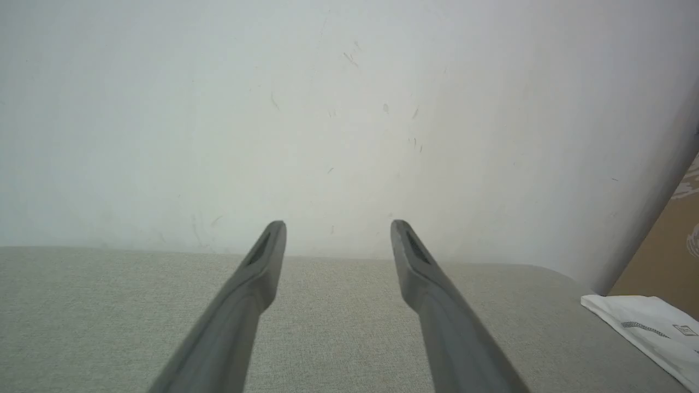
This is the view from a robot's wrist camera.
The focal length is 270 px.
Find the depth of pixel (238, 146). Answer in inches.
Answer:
~18.0 in
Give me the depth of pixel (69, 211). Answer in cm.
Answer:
~42.6 cm
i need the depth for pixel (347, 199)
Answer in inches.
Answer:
~21.3 in
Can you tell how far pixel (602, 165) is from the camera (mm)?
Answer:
~692 mm
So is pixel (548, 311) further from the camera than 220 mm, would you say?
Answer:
Yes
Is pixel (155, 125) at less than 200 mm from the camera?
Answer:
No
